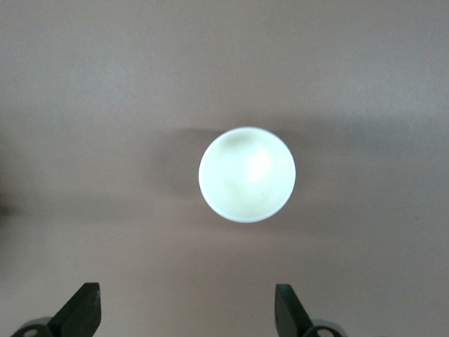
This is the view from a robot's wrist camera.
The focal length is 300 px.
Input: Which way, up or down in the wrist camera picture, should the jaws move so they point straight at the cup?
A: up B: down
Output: A
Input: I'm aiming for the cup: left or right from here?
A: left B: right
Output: B
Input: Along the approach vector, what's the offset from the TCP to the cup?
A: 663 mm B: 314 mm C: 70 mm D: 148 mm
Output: D
